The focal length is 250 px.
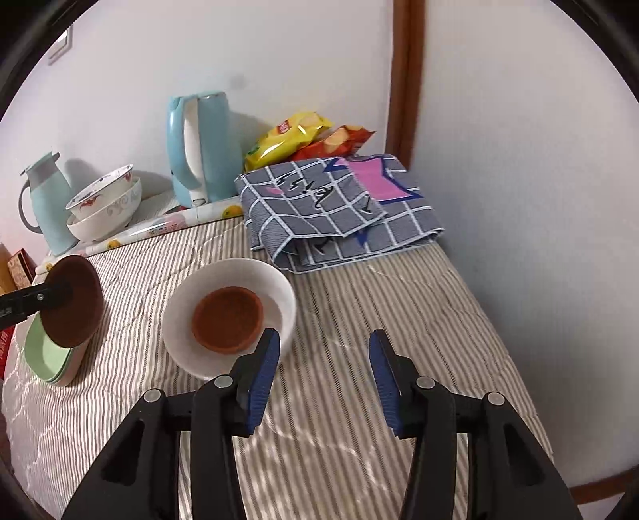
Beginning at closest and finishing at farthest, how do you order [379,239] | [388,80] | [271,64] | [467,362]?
[467,362] → [379,239] → [271,64] → [388,80]

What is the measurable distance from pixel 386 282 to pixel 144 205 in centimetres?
53.1

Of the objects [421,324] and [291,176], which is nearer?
[421,324]

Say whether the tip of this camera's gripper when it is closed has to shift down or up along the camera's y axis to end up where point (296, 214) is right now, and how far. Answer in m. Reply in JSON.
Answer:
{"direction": "up", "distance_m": 0.109}

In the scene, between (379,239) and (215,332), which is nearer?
(215,332)

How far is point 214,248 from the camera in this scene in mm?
331

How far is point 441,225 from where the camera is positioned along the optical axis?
1.025 feet

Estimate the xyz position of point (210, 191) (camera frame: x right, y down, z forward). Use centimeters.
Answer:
(-19.5, -13.7, 37.1)

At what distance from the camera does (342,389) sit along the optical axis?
0.672 ft

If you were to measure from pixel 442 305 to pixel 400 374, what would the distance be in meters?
0.225

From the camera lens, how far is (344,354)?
22.9 centimetres

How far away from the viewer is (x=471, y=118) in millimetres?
313

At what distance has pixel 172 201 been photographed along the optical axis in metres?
0.435

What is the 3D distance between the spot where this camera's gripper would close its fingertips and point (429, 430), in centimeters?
8.2

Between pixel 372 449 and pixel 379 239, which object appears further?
pixel 379 239

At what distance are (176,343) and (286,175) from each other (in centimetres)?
26.9

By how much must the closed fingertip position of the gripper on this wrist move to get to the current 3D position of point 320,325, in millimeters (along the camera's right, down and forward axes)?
(-5, 18, 123)

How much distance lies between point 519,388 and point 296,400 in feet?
0.804

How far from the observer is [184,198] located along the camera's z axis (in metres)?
0.375

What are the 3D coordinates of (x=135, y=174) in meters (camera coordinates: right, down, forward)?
(-0.448, -0.233, 0.421)

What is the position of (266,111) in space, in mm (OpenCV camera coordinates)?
(-125, -344, 436)

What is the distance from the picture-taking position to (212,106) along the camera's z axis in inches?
11.76

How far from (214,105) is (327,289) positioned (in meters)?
0.342

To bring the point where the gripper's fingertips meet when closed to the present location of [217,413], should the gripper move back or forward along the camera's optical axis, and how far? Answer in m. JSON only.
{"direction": "back", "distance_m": 0.070}

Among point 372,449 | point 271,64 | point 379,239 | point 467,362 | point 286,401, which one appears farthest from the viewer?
point 271,64

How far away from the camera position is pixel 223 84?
0.364 meters

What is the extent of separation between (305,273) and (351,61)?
47.9cm
